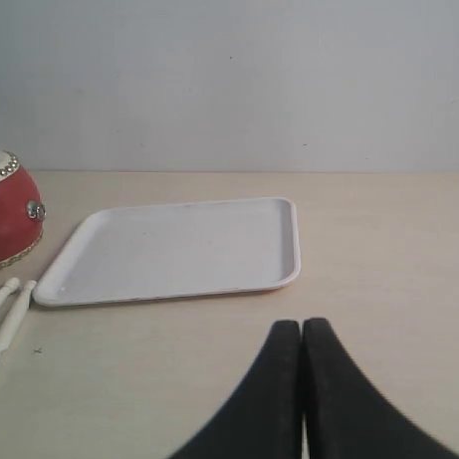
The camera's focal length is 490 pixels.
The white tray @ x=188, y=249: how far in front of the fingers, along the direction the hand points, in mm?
404 mm
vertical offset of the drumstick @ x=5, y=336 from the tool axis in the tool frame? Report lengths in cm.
Down 17.9 cm
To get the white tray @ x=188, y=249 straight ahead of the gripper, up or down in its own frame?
Down
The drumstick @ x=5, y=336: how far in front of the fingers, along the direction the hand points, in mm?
281 mm
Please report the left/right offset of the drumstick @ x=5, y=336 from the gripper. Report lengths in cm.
Left 25.5 cm
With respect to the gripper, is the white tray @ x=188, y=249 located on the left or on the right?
Left
